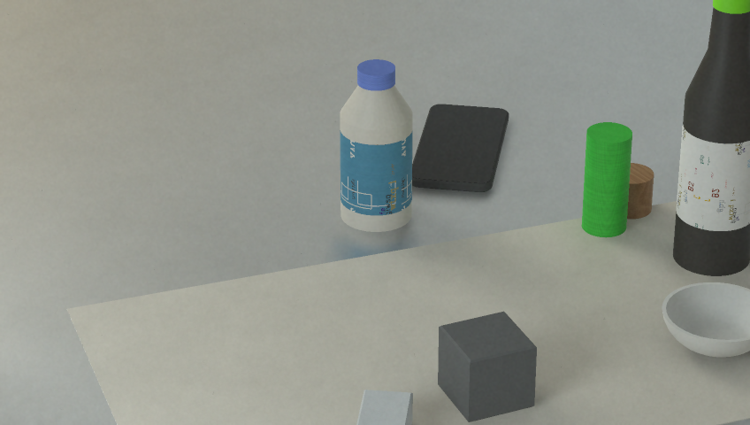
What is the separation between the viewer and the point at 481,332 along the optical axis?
153.0 centimetres

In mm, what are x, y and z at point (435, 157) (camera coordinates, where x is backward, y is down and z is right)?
(-1854, -47, 51)

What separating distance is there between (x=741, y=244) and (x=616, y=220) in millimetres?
106

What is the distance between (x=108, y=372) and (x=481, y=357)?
0.276 meters

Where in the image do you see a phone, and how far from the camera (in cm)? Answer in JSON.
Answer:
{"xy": [460, 148], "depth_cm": 186.8}

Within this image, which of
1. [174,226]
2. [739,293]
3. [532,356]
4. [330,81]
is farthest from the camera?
[330,81]

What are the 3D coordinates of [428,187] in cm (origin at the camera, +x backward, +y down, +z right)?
(-182.1, -2.1, 4.4)

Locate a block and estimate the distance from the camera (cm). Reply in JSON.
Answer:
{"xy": [486, 366], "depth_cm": 150.5}

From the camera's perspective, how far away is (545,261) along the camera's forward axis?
1.717 m

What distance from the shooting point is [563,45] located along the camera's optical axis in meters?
2.069

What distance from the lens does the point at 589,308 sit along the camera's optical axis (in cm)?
165.6

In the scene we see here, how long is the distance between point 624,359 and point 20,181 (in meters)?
0.549

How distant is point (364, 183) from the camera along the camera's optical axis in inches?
68.47

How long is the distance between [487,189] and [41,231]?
0.367 metres

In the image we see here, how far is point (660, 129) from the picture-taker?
191.7 centimetres

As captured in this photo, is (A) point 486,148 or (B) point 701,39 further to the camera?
(B) point 701,39

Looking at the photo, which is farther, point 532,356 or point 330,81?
point 330,81

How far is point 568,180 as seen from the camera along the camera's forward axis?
183.6 centimetres

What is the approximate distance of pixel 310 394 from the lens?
5.100 feet
